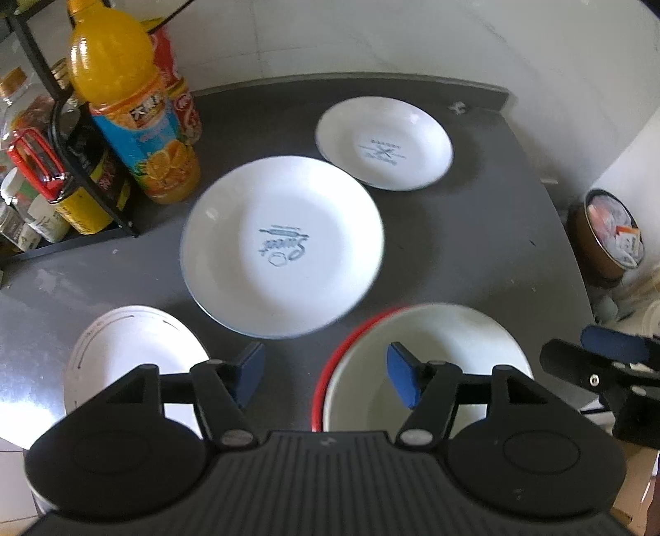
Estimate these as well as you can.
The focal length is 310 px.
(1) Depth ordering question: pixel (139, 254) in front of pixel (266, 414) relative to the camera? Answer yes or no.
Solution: No
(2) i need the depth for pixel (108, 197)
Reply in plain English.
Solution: It's 10.8 inches away.
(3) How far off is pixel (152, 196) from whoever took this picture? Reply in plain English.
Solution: 13.1 inches.
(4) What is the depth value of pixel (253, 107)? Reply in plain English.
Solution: Close to 16.4 inches.
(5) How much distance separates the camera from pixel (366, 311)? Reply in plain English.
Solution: Close to 12.2 inches.
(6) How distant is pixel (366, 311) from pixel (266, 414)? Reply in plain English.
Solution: Estimated: 5.7 inches.
